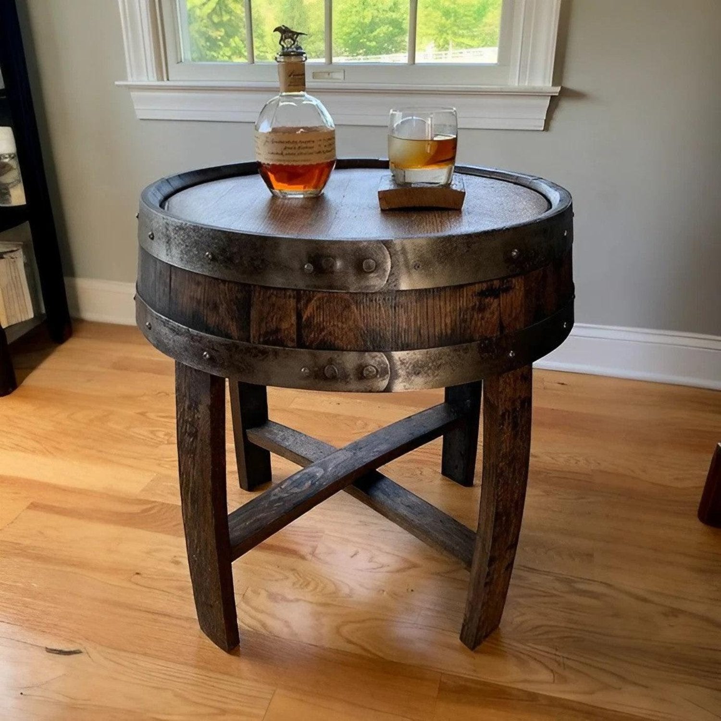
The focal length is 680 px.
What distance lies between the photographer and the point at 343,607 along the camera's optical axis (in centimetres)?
114

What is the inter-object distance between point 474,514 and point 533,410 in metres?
0.46

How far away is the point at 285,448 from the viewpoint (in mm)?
1307

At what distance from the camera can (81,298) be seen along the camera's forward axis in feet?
7.46

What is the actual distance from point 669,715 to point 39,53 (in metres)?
2.18

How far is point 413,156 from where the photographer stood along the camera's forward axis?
37.3 inches

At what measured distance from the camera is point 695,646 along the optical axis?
3.51ft

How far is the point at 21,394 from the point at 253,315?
130cm

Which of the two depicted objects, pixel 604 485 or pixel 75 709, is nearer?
pixel 75 709

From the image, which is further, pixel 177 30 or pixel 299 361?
pixel 177 30

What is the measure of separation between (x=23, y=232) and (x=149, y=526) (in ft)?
3.85

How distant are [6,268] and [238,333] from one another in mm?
1421

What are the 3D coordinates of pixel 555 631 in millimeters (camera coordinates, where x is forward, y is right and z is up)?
(1098, 313, -435)

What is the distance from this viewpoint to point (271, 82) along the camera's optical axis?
1.83 meters

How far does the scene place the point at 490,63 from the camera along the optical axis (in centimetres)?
174

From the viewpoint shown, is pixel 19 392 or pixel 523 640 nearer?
pixel 523 640

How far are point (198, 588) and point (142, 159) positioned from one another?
1422mm

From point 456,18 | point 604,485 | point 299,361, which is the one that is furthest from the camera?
point 456,18

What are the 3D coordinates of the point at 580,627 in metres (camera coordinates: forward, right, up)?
(1.11, 0.36, -0.43)

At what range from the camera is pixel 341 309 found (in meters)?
0.76

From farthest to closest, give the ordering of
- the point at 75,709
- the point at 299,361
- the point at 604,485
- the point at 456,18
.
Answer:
the point at 456,18, the point at 604,485, the point at 75,709, the point at 299,361

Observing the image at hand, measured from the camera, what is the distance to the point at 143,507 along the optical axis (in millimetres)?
1380

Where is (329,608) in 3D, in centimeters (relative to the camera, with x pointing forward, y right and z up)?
(114, -5, -41)
